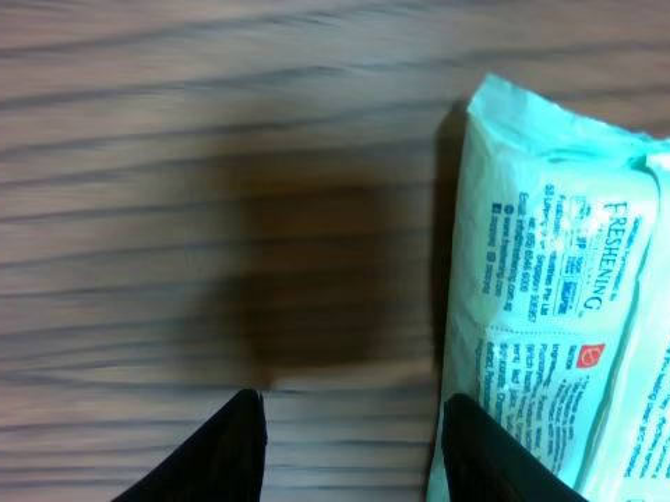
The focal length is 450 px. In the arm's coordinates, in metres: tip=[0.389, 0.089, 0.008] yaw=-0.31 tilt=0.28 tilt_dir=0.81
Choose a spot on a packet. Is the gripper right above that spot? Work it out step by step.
Packet: at (628, 350)
Spot straight below the gripper: (350, 382)
Error right in the picture ≈ 0.059 m
Error up in the picture ≈ 0.013 m
Picture right, in the arm's axes = (cos(yaw), sin(yaw)) = (cos(-0.31), sin(-0.31)) = (0.952, -0.305)
Picture up, in the arm's axes = (-sin(yaw), cos(yaw)) = (0.305, 0.952)
Move = error right × picture right + error up × picture up = 0.059 × (0.952, -0.305) + 0.013 × (0.305, 0.952) = (0.060, -0.006) m
Goal = tip + move = (0.389, 0.089) + (0.060, -0.006) = (0.449, 0.083) m
Distance to move = √(0.060² + (-0.006)²) = 0.060 m
Lined up (within 0.02 m)? 0.060 ≥ 0.02, so no
